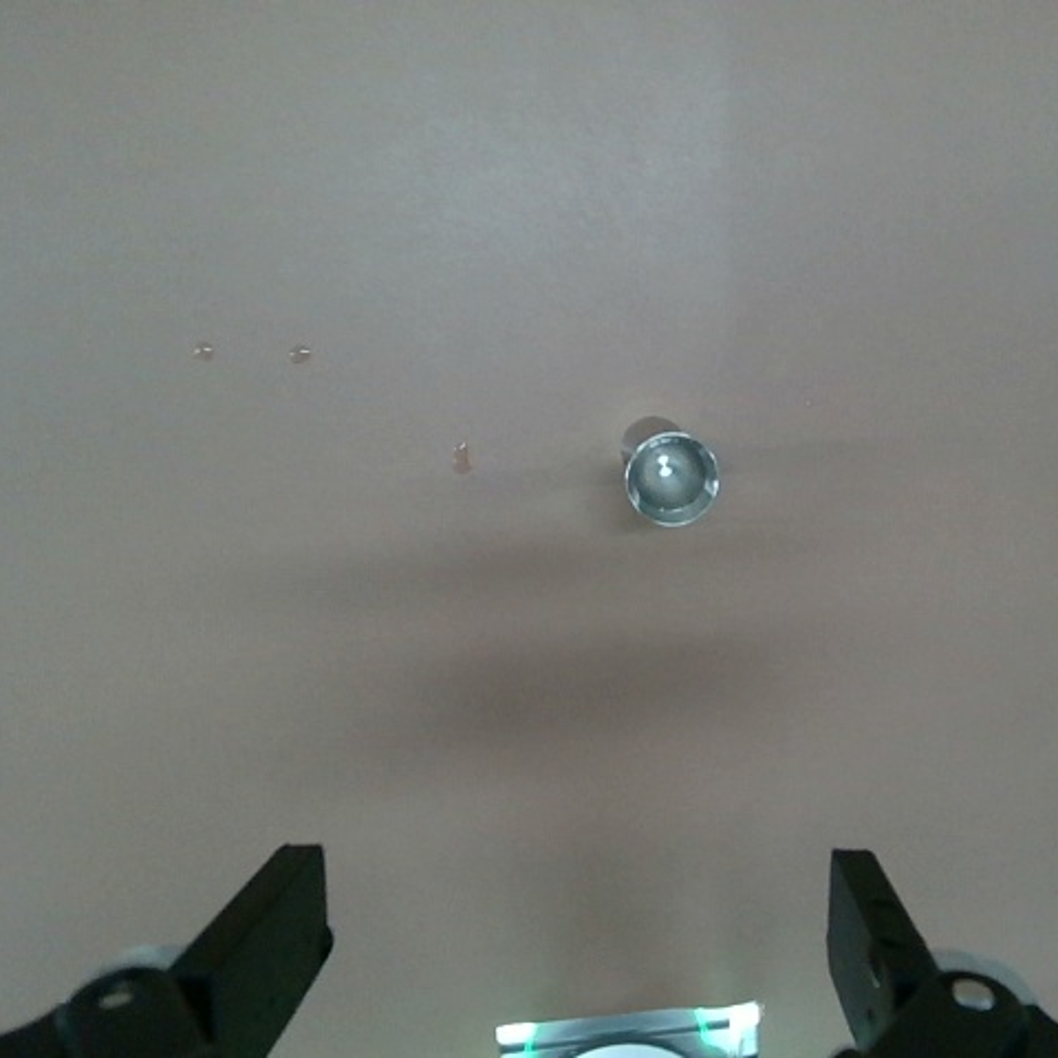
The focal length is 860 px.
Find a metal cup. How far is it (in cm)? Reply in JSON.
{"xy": [668, 468], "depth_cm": 54.8}
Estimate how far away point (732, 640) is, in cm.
58.6
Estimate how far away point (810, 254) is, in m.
0.528
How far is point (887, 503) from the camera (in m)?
0.572
